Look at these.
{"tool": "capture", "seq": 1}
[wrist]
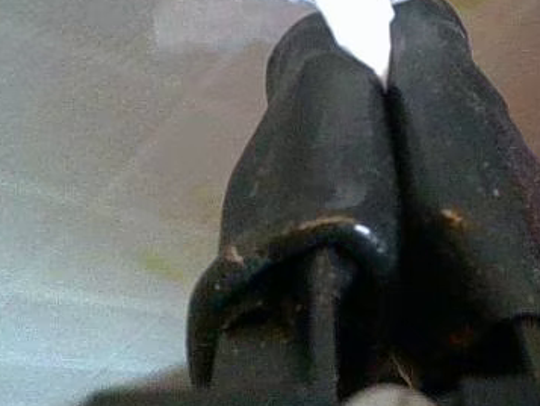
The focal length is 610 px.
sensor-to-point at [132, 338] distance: 446 mm
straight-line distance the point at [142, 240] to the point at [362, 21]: 284 mm
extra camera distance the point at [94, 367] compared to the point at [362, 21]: 409 mm
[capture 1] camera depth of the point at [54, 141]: 271 mm
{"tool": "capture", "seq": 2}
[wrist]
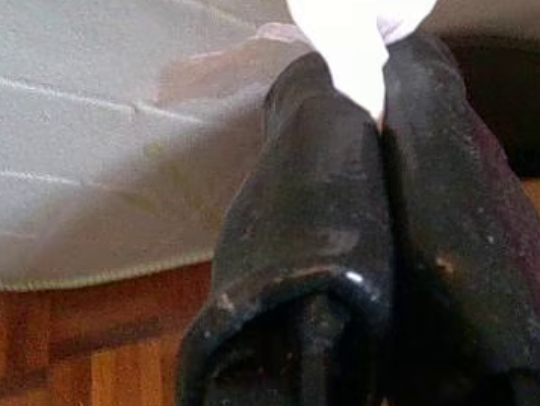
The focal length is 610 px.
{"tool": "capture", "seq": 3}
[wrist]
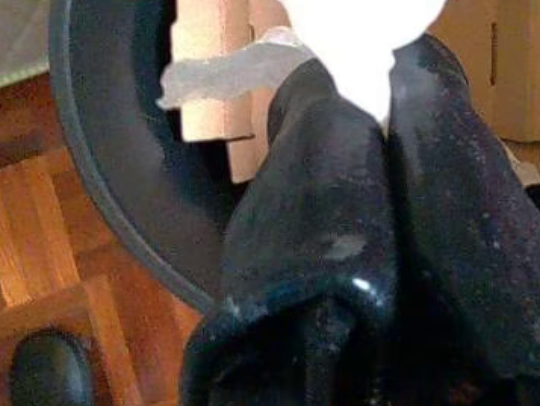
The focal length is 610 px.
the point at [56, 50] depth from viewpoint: 286 mm
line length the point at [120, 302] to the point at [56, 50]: 362 mm
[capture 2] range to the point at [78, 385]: 695 mm
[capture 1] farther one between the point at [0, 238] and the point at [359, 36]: The point at [0, 238]
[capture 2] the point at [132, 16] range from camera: 342 mm
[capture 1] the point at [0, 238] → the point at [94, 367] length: 182 mm
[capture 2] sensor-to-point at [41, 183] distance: 495 mm
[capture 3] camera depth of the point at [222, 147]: 398 mm
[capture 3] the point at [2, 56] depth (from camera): 543 mm
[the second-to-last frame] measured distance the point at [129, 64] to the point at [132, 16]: 42 mm
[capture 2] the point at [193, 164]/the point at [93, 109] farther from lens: The point at [193, 164]
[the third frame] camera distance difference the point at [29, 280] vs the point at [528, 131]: 285 mm
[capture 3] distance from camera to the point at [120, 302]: 608 mm
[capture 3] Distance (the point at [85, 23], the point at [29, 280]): 388 mm
